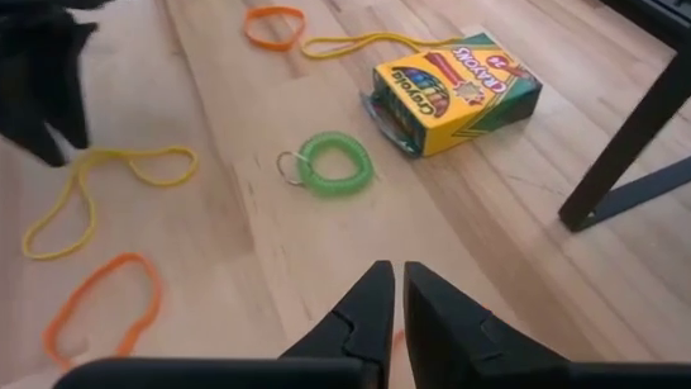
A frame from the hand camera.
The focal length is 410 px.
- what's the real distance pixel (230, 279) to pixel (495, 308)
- About 5.7 inches.
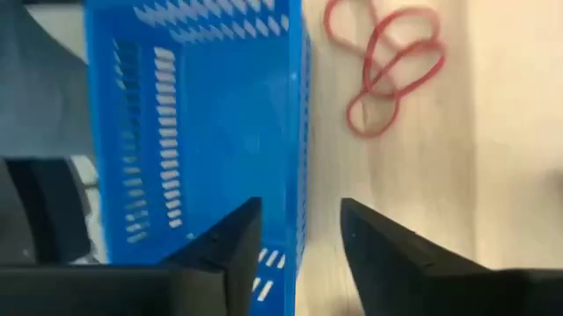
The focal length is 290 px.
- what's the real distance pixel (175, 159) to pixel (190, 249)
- About 5.6 inches.
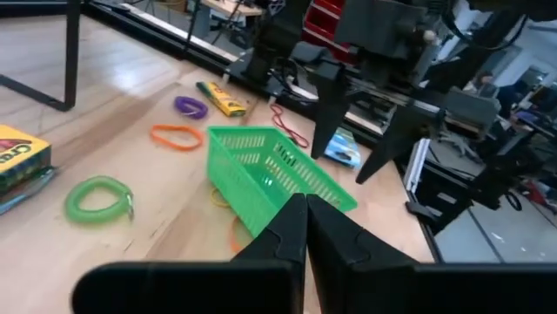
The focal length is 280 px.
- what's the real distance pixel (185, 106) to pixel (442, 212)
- About 24.5 inches.
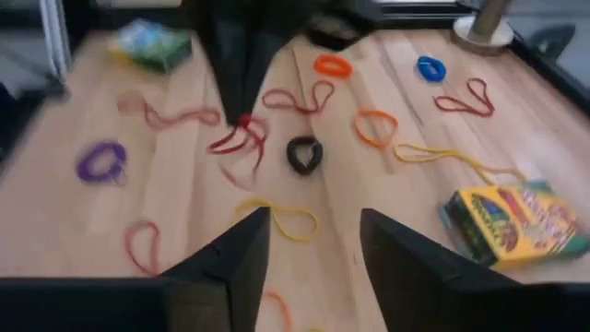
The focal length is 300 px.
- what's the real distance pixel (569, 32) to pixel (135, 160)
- About 27.3 inches.
